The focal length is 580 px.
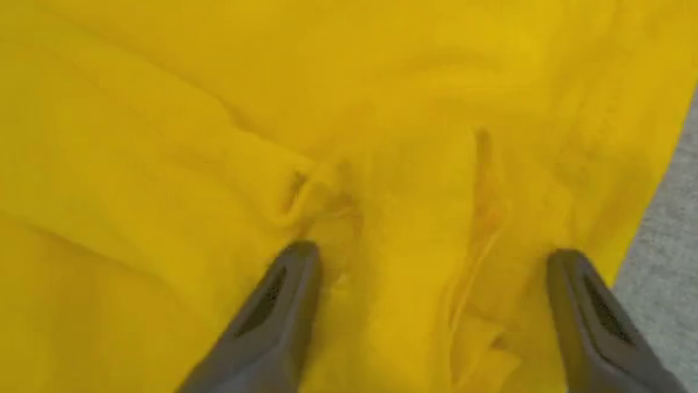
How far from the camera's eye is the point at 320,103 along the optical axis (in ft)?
0.365

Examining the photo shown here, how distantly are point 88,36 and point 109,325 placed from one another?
0.057m

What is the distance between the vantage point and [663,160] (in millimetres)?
98

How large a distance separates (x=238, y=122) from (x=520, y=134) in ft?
0.174

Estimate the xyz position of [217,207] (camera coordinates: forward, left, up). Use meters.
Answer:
(0.110, 0.024, -0.002)

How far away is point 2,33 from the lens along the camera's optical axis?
125mm

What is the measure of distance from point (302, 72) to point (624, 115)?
0.060 meters

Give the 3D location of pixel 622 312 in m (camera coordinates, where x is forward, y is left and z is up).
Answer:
(0.083, -0.041, -0.018)

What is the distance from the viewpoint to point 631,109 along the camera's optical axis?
3.89 inches

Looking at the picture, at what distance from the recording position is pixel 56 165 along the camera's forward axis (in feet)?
0.381

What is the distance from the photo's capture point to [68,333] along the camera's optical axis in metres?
0.117

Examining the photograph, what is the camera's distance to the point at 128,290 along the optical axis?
11.5 cm

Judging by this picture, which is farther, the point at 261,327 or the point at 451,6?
the point at 451,6

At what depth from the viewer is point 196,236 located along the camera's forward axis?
4.30 inches

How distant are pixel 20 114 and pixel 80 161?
1.7 cm

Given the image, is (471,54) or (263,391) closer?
(263,391)

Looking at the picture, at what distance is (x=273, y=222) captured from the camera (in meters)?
0.107

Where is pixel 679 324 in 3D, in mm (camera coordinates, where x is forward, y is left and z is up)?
(95, -58, -22)

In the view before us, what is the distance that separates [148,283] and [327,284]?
0.036 m

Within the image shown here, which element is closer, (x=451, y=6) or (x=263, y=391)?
(x=263, y=391)

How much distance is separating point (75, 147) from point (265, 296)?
0.171 feet
